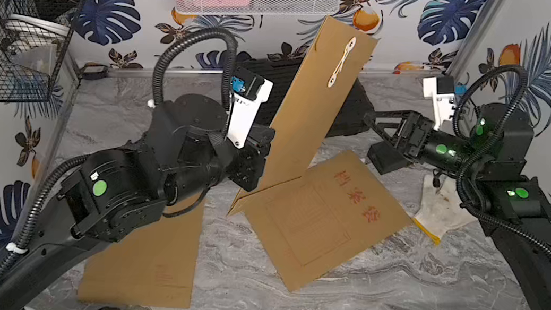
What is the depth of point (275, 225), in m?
0.923
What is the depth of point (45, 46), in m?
0.830
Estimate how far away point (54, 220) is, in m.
0.392
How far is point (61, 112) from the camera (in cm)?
120.1
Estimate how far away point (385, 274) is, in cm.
86.3
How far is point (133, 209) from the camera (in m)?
0.380
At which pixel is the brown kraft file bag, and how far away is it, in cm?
(157, 269), 86.1 cm
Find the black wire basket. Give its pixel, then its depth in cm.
(40, 0), 99.2 cm
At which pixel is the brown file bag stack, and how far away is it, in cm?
(307, 224), 93.6 cm
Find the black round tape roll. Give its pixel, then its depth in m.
(91, 71), 1.220 m
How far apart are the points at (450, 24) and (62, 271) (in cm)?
116.6
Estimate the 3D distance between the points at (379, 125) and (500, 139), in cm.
22.8
